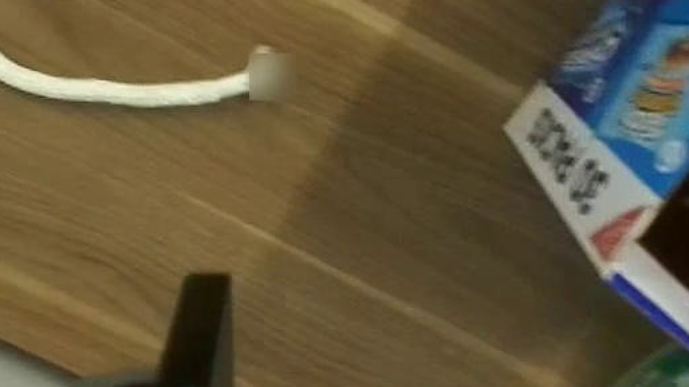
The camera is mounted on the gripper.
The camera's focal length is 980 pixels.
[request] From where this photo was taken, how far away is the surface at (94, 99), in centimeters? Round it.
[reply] Somewhere near 62 centimeters.
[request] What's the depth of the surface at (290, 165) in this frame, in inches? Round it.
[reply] The depth is 25 inches.
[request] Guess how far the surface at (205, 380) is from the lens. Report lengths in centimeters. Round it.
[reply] Roughly 13 centimeters.
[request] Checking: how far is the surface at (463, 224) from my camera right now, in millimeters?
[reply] The surface at (463, 224) sits about 642 millimeters away.
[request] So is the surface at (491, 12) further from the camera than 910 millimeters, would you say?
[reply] No
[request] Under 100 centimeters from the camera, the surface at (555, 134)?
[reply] Yes
